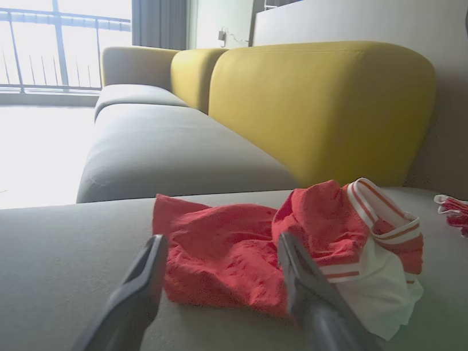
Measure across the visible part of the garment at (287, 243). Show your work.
Real span ≈ 29.2 cm
Opposite edges: (153, 220), (421, 267)
Span in the image = √((421 − 153)² + (267 − 220)²) = 272 px
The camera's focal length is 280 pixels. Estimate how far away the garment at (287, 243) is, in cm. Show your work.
Distance from the camera = focal length × real span / span in the image = 280 × 29.2 / 272 = 30.1 cm
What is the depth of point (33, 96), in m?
3.23
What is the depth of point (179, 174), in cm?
69.3
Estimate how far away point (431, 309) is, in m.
0.29
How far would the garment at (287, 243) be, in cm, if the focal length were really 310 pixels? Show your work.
Distance from the camera = focal length × real span / span in the image = 310 × 29.2 / 272 = 33.3 cm
